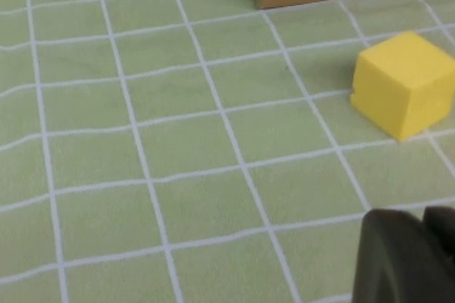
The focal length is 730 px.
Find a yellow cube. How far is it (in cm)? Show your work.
Pixel: (407, 79)
Opposite edges: (359, 54), (447, 113)
Span in pixels = √((447 - 359)² + (113 - 54)²) = 106 px
Physical span ≈ 5.6 cm
Depth = focal length · physical span / span in pixels = 730 · 5.6 / 106 = 38.6 cm
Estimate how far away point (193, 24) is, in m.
0.463
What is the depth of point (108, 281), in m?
0.325
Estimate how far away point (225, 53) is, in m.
0.440
